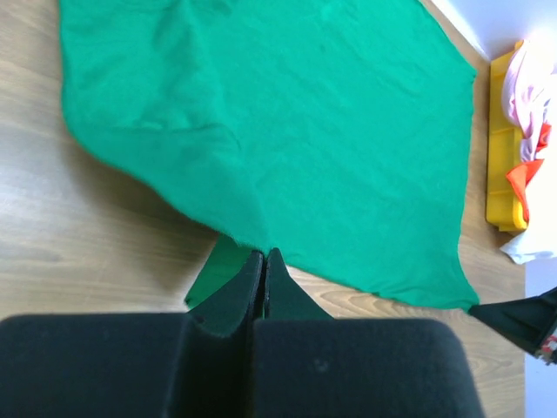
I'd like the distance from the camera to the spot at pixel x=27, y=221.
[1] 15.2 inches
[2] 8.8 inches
[2]
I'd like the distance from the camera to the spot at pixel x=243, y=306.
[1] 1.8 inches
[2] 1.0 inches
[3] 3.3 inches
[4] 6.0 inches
[3]
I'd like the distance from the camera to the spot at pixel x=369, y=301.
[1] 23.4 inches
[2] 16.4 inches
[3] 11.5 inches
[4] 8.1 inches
[2]
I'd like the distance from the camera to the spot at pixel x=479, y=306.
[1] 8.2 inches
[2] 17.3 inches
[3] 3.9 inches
[2]
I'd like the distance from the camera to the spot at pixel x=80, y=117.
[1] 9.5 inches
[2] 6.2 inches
[1]
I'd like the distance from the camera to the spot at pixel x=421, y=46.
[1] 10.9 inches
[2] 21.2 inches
[2]
